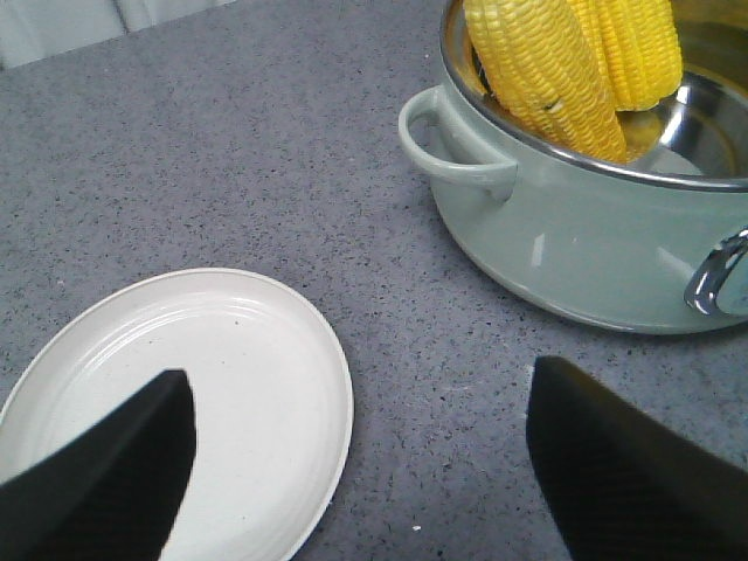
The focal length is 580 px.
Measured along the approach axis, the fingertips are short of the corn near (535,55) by 6.7 in.
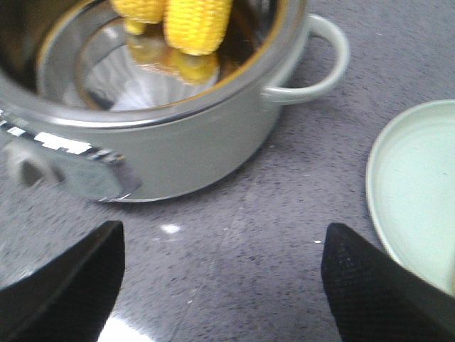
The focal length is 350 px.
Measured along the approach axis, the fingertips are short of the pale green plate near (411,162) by 8.0 in.
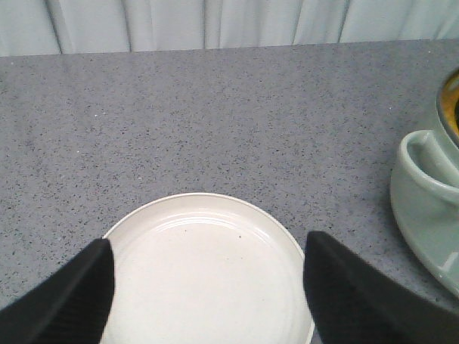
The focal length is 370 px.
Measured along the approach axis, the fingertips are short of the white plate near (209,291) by 6.6 in.
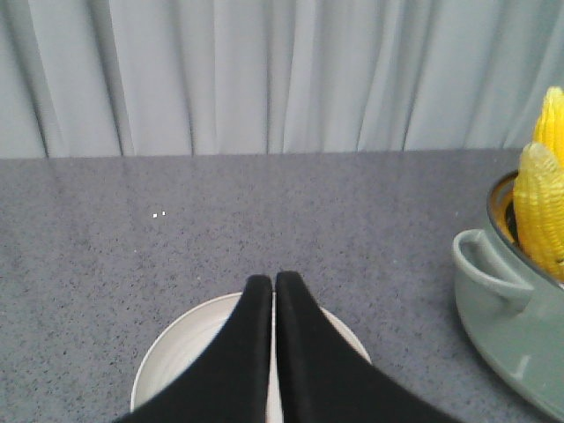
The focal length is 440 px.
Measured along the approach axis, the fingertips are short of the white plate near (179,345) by 8.7 in.
